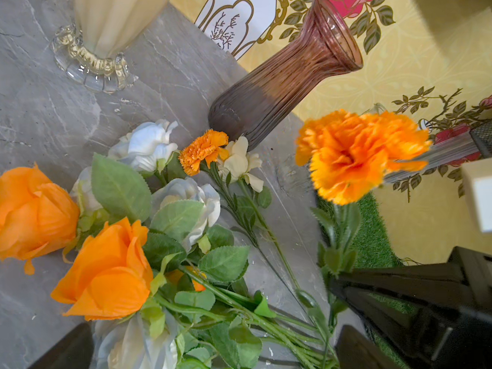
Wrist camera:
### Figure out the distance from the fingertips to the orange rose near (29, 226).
From the fingertips, the distance to the orange rose near (29, 226) comes to 15.0 cm.

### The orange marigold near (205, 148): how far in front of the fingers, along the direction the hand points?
The approach depth from the fingertips to the orange marigold near (205, 148) is about 26.3 cm.

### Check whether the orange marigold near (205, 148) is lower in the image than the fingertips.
No.

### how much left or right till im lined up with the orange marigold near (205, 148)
The lateral move that lines the hand up with the orange marigold near (205, 148) is 0.7 cm to the left.

